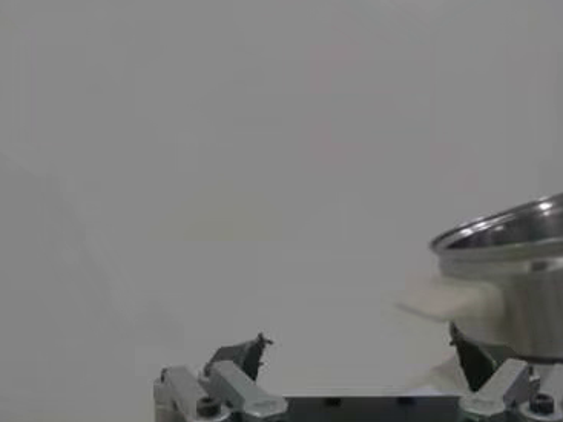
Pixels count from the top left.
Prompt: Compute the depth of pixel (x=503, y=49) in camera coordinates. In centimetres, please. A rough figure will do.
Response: 71 cm

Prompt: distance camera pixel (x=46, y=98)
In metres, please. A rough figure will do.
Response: 0.62 m

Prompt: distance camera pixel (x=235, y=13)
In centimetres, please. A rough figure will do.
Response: 65 cm

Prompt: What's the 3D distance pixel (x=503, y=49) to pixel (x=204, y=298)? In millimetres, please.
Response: 544 mm

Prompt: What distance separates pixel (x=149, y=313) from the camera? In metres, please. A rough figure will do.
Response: 0.63 m

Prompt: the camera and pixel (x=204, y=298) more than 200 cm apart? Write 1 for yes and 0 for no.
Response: 0

